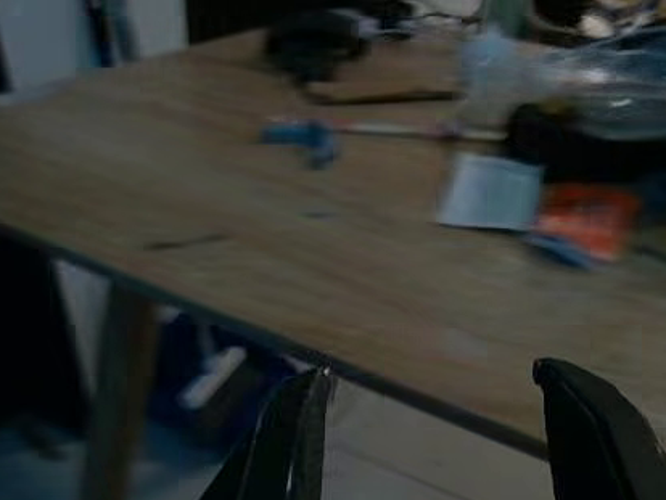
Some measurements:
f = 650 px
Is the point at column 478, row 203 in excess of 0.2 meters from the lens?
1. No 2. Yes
2.
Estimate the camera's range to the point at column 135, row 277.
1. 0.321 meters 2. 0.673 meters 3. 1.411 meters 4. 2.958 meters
1.
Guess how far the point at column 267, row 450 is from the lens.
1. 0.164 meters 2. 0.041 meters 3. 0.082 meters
3.
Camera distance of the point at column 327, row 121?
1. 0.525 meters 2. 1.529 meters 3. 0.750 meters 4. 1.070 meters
1.
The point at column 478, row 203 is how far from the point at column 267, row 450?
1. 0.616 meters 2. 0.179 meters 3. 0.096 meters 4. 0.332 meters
4.
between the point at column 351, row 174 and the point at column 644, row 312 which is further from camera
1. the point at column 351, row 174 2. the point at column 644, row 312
1.
